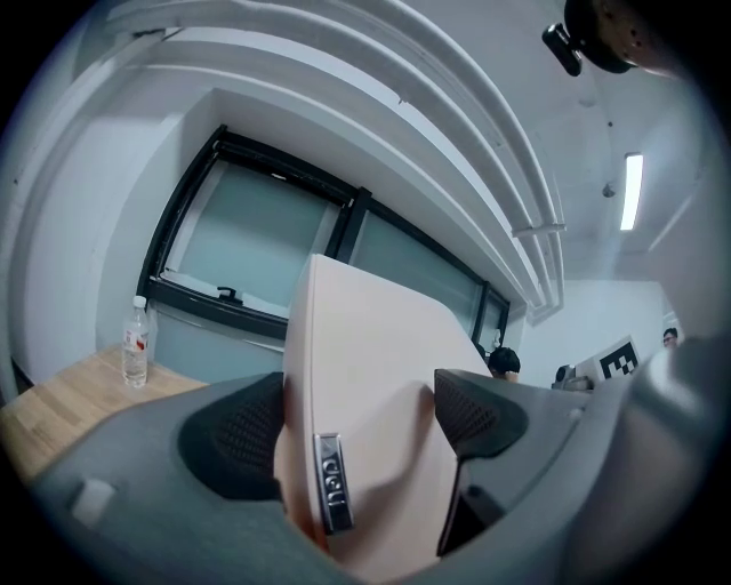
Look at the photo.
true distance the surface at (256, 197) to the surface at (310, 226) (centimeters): 33.9
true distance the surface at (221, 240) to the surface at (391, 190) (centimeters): 95.3
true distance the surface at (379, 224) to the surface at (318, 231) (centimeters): 43.2
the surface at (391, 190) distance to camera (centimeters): 90.4
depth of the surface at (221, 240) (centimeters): 70.1
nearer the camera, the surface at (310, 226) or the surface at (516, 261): surface at (310, 226)
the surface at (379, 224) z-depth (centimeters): 113.5
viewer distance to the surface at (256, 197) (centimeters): 76.8
